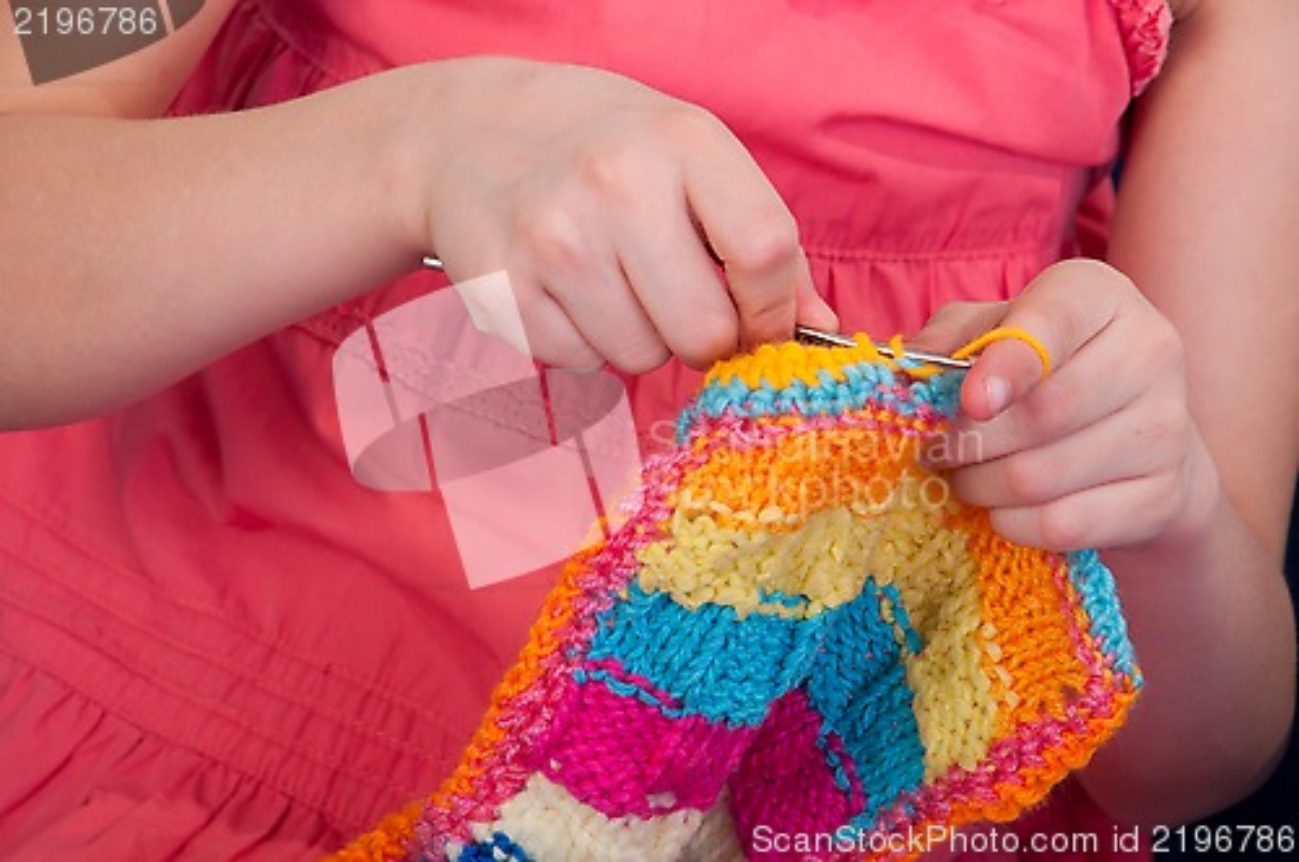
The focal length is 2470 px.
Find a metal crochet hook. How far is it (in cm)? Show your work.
Pixel: (806, 333)
Edges: (422, 260), (967, 364)
Size in the image = √((967 − 422)² + (364 − 260)²) = 555 px
Real size ≈ 13.0 cm
Depth = focal length × real size ÷ size in the image = 2470 × 13.0 ÷ 555 = 57.9 cm
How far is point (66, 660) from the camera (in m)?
0.668
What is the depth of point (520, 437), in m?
0.703
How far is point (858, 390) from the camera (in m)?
0.569
